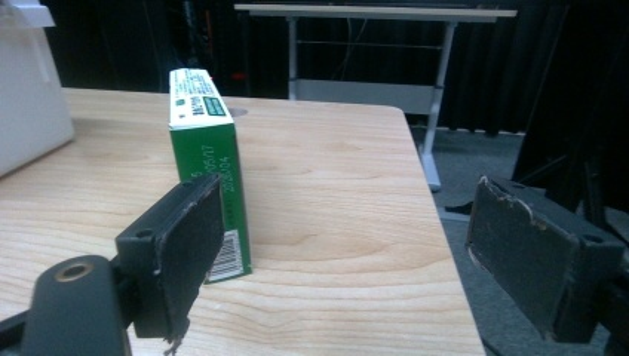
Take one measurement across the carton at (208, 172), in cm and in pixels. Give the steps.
Actual size: about 2.7 cm
Edges: (180, 178), (239, 166)
Size in pixels = sqrt((239 - 180)^2 + (178 - 166)^2) = 60 px
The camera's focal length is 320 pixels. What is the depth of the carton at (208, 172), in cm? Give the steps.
Depth = focal length * actual size / size in pixels = 320 * 2.7 / 60 = 14.4 cm
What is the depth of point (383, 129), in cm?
41.4
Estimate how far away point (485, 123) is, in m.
2.053
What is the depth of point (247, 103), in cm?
51.5
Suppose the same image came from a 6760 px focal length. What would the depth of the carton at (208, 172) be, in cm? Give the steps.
Depth = focal length * actual size / size in pixels = 6760 * 2.7 / 60 = 304.2 cm
